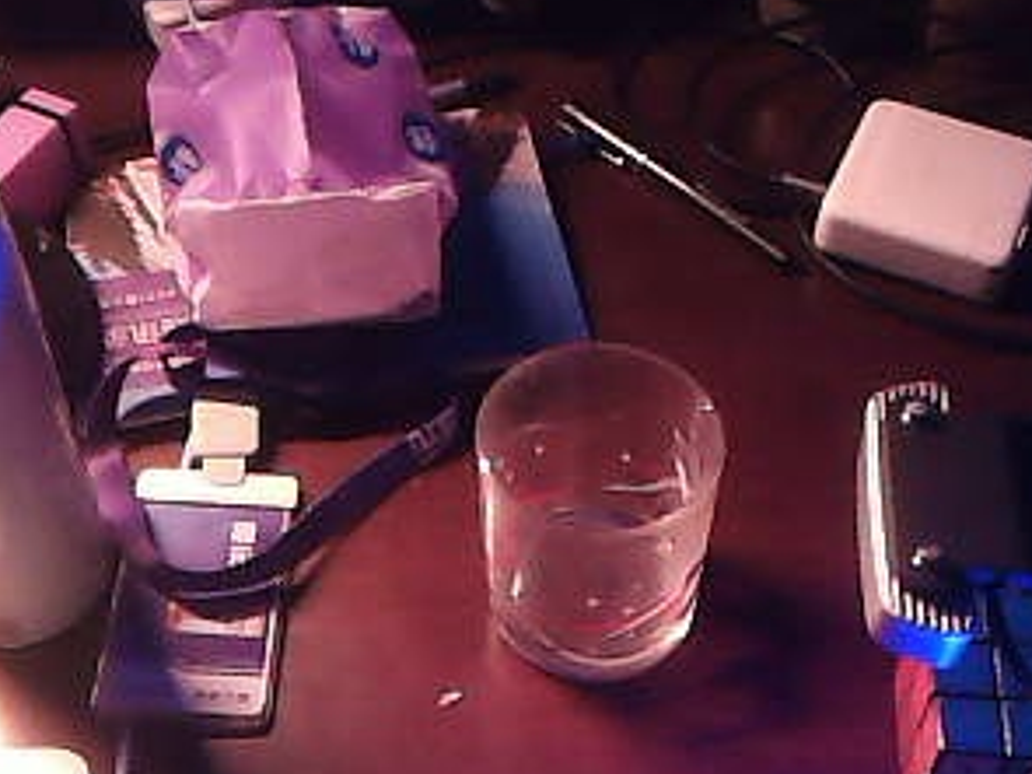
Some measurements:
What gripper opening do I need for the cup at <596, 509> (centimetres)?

7.4

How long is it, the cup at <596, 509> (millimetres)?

117

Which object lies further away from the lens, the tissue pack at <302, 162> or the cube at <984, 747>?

tissue pack

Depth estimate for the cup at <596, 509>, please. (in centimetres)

53.4

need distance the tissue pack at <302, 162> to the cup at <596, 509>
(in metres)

0.171

